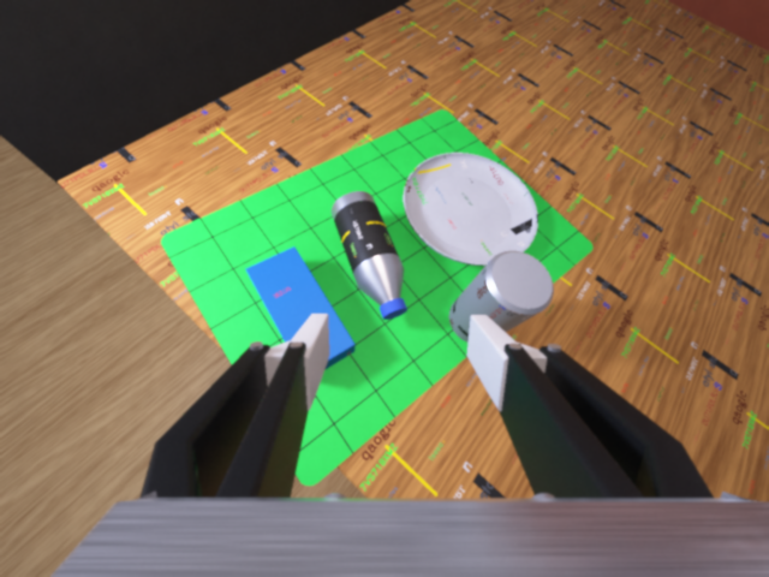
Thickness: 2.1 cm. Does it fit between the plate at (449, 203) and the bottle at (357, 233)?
Yep.
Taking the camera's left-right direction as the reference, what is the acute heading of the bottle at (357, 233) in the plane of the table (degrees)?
70 degrees.
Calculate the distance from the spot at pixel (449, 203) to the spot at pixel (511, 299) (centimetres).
23.7 cm.
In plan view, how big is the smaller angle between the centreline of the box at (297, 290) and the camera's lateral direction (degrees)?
57 degrees.
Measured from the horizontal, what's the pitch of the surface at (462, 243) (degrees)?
1 degree.
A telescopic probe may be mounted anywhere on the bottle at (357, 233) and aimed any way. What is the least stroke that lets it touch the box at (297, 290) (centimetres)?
4.0 cm.
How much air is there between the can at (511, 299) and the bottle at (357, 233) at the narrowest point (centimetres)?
5.8 cm.
